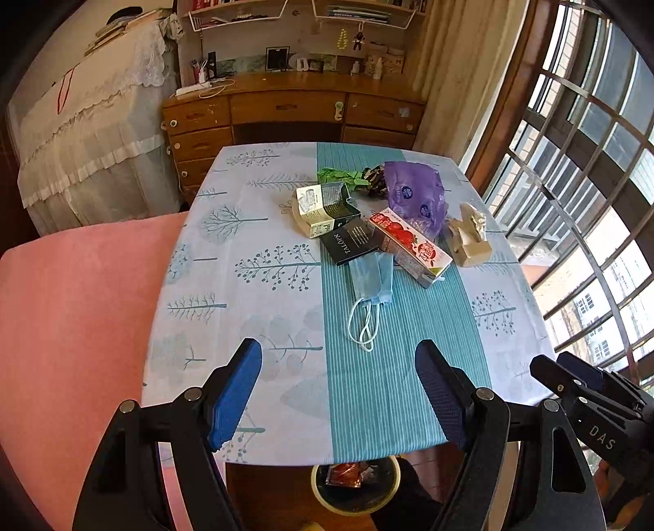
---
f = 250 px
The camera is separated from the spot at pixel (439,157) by 62.9 centimetres.
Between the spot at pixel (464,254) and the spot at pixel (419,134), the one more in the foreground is the spot at pixel (464,254).
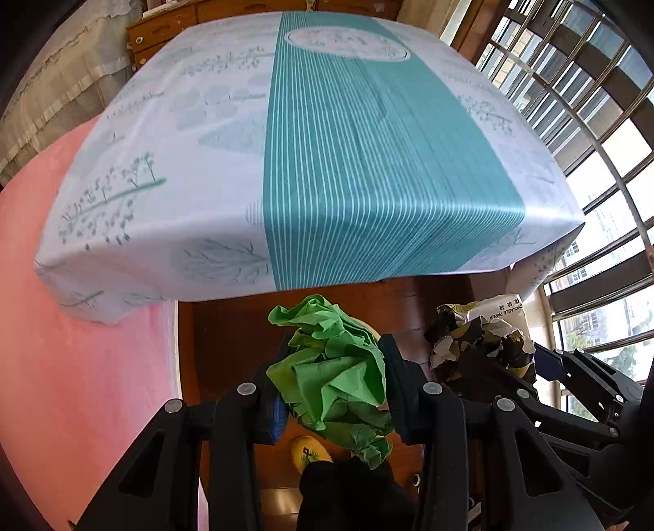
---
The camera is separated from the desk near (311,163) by 15.6 centimetres.
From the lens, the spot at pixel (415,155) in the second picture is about 17.4 centimetres away.
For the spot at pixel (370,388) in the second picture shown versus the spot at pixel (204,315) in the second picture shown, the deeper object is the spot at pixel (204,315) in the second picture shown.
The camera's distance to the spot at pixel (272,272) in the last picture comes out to 21.0 centimetres.
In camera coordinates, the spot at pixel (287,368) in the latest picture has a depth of 7.7 centimetres.
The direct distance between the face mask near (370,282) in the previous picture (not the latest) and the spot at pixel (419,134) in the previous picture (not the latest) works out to 94.4 centimetres.
